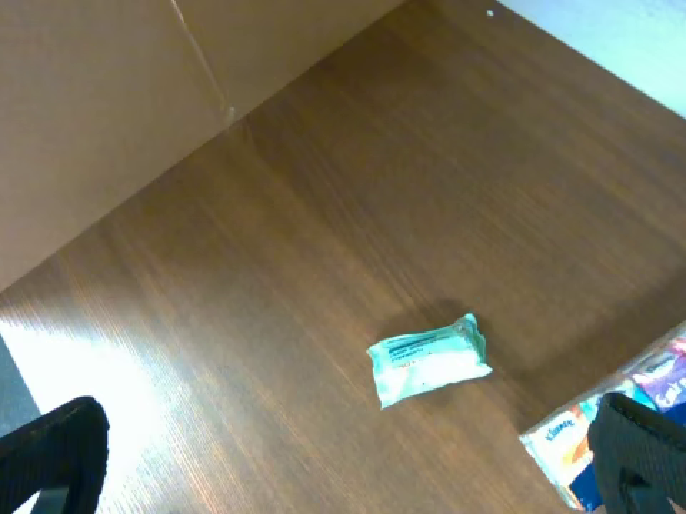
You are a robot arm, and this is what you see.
How much do the fingers need to go left or right to get in line with the packet at [425, 361]? Measure in cm. Leave out the unit. Count right as positive.
Answer:
6
How far forward until the jaws are level with the packet at [425, 361]? Measure in cm. Leave out the unit.
Answer:
28
